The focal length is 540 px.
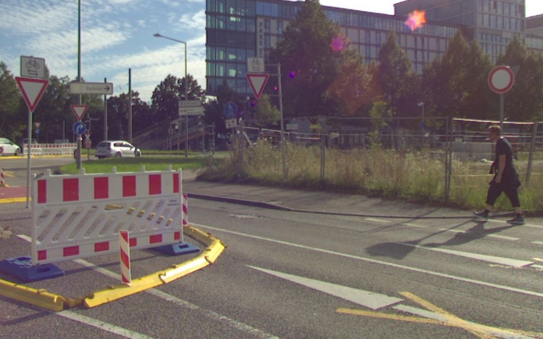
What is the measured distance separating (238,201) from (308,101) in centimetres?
3393

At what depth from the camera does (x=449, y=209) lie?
473 inches

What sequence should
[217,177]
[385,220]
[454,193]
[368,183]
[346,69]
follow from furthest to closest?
1. [346,69]
2. [217,177]
3. [368,183]
4. [454,193]
5. [385,220]

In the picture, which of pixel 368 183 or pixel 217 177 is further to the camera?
pixel 217 177

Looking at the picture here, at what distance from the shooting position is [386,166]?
1530 centimetres

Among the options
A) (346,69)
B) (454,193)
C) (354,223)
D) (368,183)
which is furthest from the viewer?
(346,69)

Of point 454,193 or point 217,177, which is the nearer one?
point 454,193

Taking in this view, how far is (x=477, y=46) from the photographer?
60.5 metres

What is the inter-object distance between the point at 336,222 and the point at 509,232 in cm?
276

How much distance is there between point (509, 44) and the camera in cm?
6688

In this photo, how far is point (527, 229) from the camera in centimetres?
988

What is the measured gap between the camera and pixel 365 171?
14449 mm

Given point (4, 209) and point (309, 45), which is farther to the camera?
point (309, 45)

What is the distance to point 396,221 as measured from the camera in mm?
10601

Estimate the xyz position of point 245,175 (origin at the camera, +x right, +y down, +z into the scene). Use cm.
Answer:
(-87, 18, 1742)

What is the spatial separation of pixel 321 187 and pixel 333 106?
32651 mm

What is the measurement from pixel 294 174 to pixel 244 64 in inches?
138

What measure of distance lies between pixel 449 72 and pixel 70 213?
55.2 meters

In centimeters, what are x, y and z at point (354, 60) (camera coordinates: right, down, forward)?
(714, -925, 4781)

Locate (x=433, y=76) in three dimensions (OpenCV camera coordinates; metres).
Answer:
(16.99, -9.68, 59.36)

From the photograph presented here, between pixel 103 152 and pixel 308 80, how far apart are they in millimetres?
18316

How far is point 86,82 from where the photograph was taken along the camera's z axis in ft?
78.8

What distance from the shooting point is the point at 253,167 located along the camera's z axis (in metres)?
17.8
